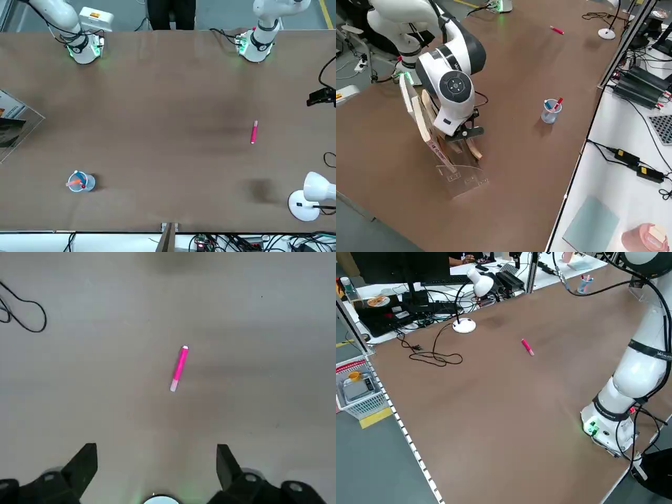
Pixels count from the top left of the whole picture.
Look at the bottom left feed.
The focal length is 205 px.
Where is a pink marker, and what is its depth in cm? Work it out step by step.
Position in the image: (179, 367)
Edges: (172, 391), (185, 345)
Span in pixels = √((185 - 172)² + (391 - 345)²) = 48 px
True span ≈ 13.5 cm
Depth = focal length · true span / span in pixels = 205 · 13.5 / 48 = 57.7 cm
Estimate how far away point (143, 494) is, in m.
0.702
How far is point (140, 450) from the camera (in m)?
0.648
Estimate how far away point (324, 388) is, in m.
0.614
